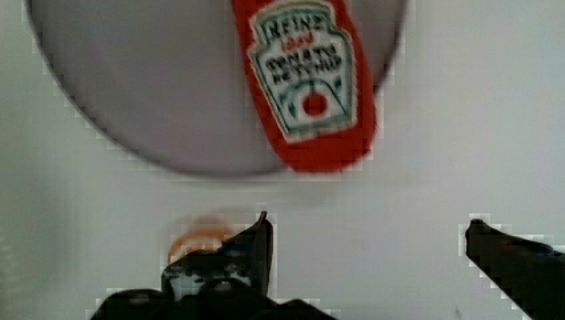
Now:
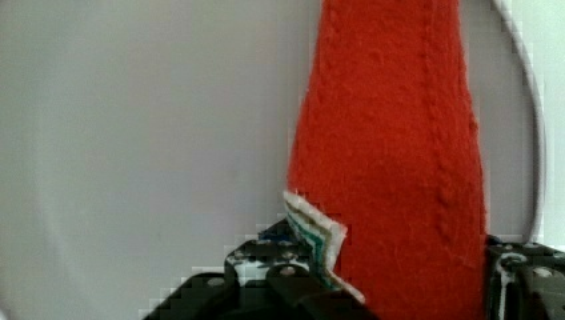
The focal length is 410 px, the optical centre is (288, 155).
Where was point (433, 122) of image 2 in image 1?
out of view
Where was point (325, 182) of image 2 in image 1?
out of view
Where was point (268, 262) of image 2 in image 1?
on the gripper
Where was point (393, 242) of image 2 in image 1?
out of view
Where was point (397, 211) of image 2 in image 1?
out of view
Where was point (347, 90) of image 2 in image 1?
out of view
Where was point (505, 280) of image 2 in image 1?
on the gripper
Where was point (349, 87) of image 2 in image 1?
out of view
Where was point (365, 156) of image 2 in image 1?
out of view
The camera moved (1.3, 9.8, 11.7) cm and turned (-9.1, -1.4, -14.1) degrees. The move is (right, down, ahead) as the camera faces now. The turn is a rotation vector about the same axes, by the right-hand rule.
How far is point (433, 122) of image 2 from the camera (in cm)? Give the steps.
Same point in image 1: out of view, so can't triangulate
Estimated depth ≈ 14.1 cm
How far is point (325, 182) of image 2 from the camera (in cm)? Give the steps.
Same point in image 1: out of view, so can't triangulate
Estimated depth ≈ 14.1 cm
